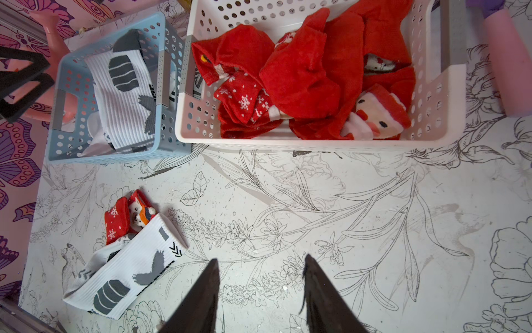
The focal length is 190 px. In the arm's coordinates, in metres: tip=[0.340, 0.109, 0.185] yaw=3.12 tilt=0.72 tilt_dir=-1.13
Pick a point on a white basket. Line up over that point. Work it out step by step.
White basket: pixel (317, 142)
Where the gripper would land: (308, 225)
Error right in the picture ≈ 0.022 m
Error up in the picture ≈ 0.084 m
Picture right, in the arm's axes = (cos(yaw), sin(yaw)) = (cos(3.12), sin(3.12)) = (-1.000, 0.022)
Picture up, in the arm's axes = (-sin(yaw), cos(yaw)) = (-0.022, -1.000)
Move = error right × picture right + error up × picture up = 0.022 × (-1.000, 0.022) + 0.084 × (-0.022, -1.000) = (-0.024, -0.084) m
Target = tip + move = (0.340, 0.109) + (-0.024, -0.084) = (0.316, 0.025) m
Length of the move = √((-0.024)² + (-0.084)²) = 0.087 m
Lined up to begin with (within 0.02 m)? 0.087 ≥ 0.02, so no
